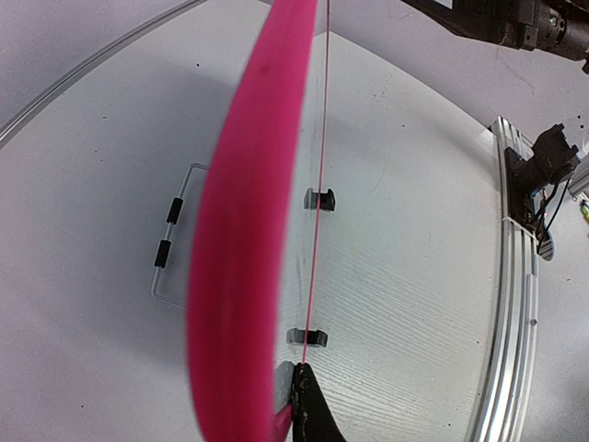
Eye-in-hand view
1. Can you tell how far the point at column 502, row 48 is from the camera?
about 475 millimetres
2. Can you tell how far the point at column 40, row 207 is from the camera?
about 273 millimetres
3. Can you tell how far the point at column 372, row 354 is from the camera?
about 300 millimetres
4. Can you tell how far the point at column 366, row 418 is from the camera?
about 265 millimetres
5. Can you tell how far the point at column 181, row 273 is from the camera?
about 289 millimetres
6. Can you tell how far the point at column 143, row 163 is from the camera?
about 332 millimetres
